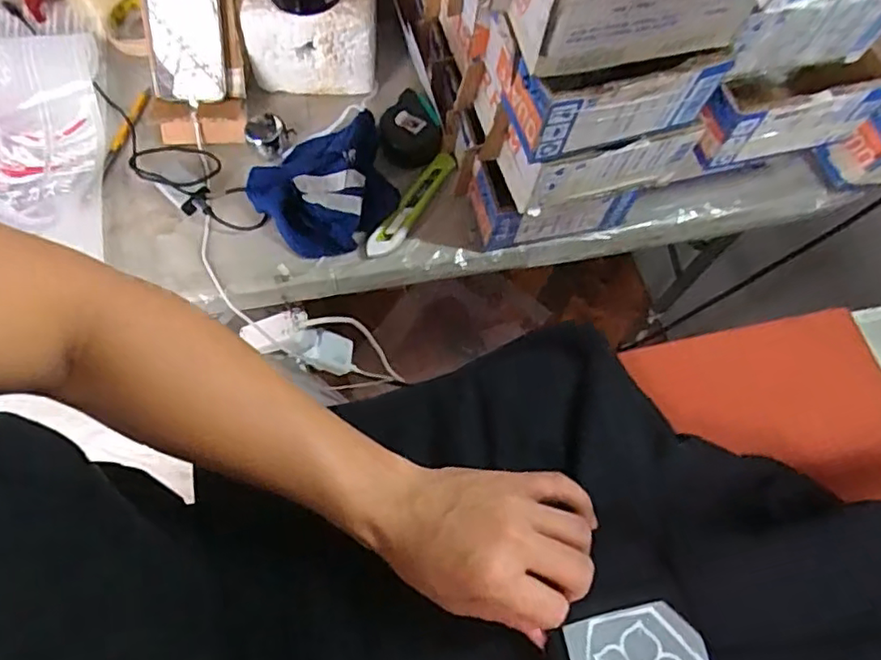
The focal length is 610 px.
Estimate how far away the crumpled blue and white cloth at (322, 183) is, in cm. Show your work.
Opposite edges: (249, 201), (377, 133)
True size across the line of sight ≈ 15.7 cm
Apparent size = sqrt((377 - 249)^2 + (201 - 133)^2) = 145 px
Depth = focal length * true size / apparent size = 610 * 15.7 / 145 = 66.0 cm
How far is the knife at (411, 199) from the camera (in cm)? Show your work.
Opposite edges: (453, 156), (371, 258)
True size across the line of sight ≈ 14.3 cm
Apparent size = sqrt((453 - 371)^2 + (258 - 156)^2) = 131 px
Depth = focal length * true size / apparent size = 610 * 14.3 / 131 = 66.6 cm
